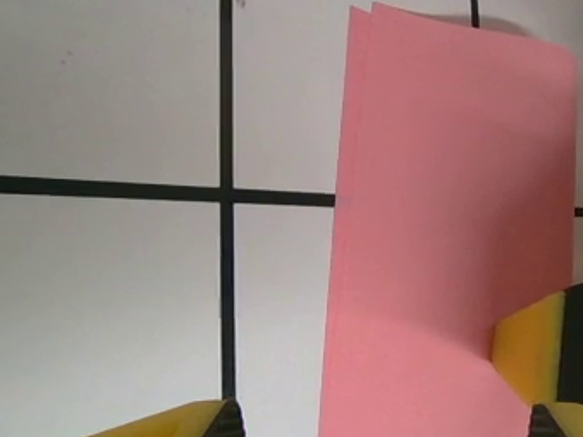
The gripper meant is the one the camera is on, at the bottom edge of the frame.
1. How deep is the pink paper at [454, 210] relative to the fingertips, in the gripper's pointing direction? Use centimeters. No need to be exact.
13 centimetres in the pointing direction.
2. does the tool need to go right to center on the pink paper at [454, 210]
Write 1 for yes and 0 for no.
1
